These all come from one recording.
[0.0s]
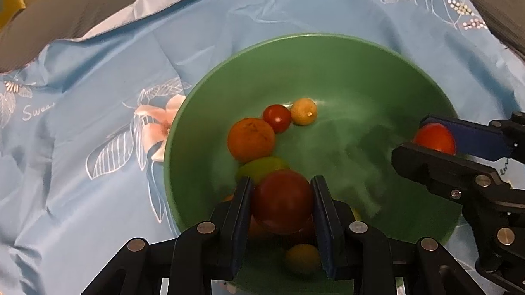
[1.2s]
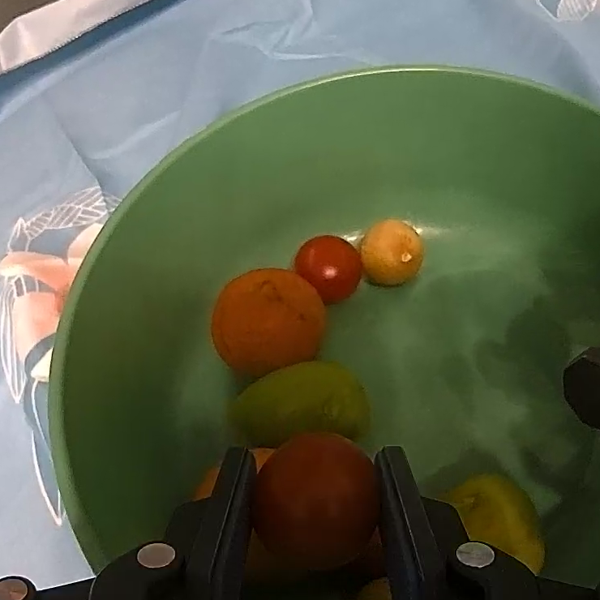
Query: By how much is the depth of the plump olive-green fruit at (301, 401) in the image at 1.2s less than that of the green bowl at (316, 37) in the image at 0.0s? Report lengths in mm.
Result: 47 millimetres
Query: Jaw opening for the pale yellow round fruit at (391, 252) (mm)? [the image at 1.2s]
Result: Around 26 millimetres
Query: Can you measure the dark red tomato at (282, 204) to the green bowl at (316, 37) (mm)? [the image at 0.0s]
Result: Around 154 millimetres
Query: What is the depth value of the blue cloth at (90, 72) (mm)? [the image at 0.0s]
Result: Around 341 millimetres
